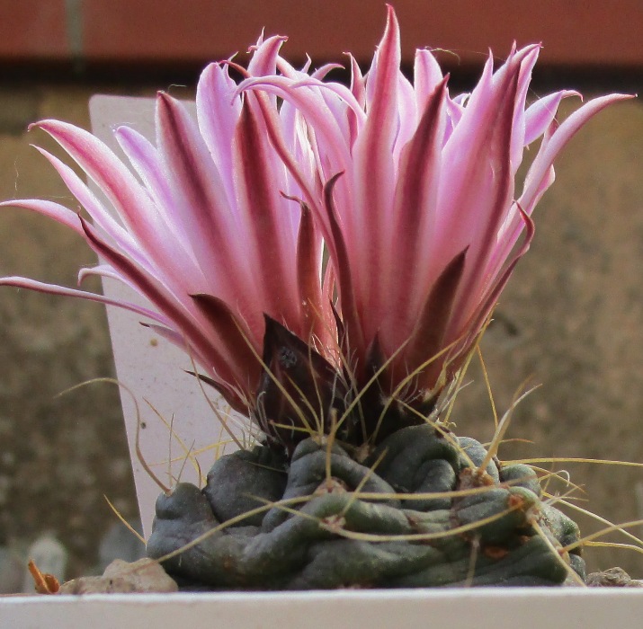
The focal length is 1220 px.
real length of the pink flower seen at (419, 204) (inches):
1.5
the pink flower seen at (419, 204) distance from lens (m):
0.121
